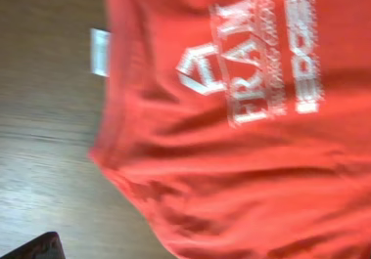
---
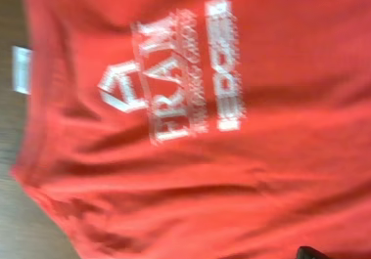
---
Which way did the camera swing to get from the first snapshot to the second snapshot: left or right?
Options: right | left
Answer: right
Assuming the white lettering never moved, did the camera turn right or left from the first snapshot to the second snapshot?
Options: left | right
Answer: right
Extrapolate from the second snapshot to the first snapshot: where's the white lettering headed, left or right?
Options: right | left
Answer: right
